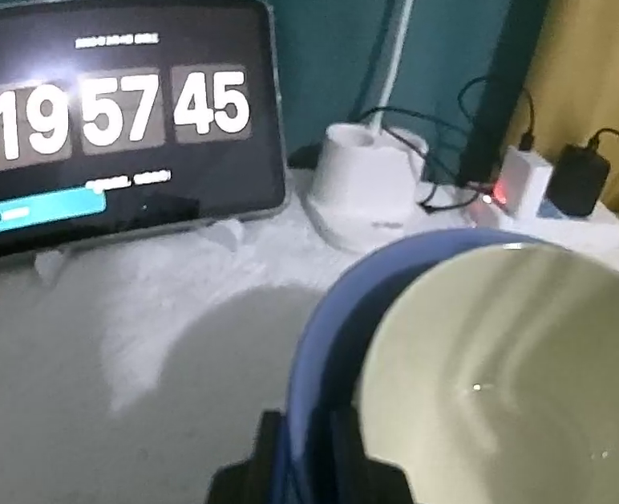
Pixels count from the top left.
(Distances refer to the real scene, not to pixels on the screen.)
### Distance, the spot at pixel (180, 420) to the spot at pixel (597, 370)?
Around 19.3 cm

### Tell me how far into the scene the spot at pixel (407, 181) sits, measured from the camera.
Around 41.2 cm

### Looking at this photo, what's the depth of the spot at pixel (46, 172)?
Around 29.7 cm

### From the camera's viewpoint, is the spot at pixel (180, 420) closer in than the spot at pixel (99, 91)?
Yes

